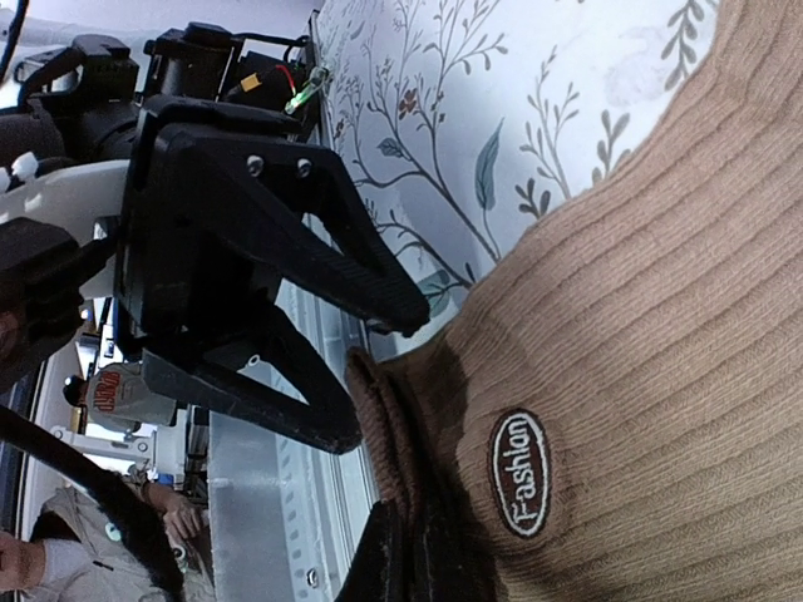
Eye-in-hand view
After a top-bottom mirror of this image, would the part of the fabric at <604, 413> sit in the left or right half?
Right.
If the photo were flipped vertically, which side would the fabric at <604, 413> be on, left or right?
Right.
